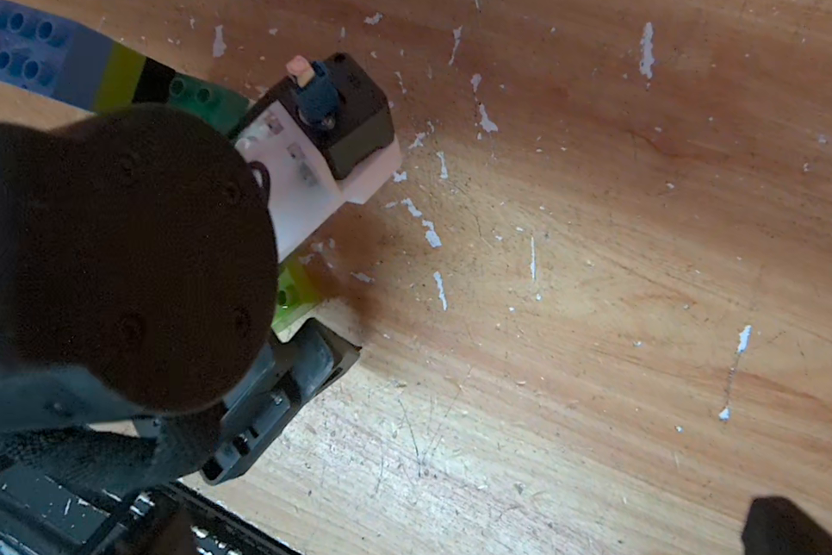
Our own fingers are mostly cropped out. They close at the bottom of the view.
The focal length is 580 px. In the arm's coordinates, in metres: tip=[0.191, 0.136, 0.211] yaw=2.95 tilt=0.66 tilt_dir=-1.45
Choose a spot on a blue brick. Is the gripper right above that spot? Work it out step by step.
Blue brick: pixel (6, 40)
Where the gripper would land: (562, 380)
Error right in the picture ≈ -0.222 m
Error up in the picture ≈ 0.134 m
Picture right, in the arm's axes = (cos(yaw), sin(yaw)) = (cos(2.95), sin(2.95)) = (-0.982, 0.190)
Picture up, in the arm's axes = (-sin(yaw), cos(yaw)) = (-0.190, -0.982)
Move = error right * picture right + error up * picture up = -0.222 * (-0.982, 0.190) + 0.134 * (-0.190, -0.982) = (0.193, -0.174) m
New position = tip + move = (0.191, 0.136) + (0.193, -0.174) = (0.384, -0.038) m
Distance to move = sqrt(0.193^2 + (-0.174)^2) = 0.260 m
Lined up (within 0.02 m)? 0.260 >= 0.02, so no
